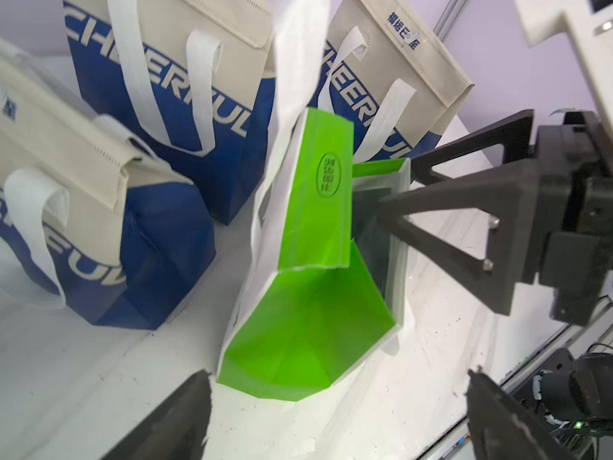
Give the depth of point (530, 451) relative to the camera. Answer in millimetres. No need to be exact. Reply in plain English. Looks like 60 millimeters.
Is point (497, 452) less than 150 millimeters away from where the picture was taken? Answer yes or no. yes
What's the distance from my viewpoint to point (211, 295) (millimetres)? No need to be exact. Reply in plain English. It's 401 millimeters away.
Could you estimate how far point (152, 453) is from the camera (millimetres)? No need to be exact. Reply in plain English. It's 73 millimeters away.
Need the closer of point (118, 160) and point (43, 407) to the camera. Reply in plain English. Point (118, 160) is the nearer one.
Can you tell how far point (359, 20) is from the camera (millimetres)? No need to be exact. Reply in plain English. 342 millimeters from the camera.
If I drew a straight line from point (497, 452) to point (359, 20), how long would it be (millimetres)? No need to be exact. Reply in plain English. I'd say 394 millimeters.
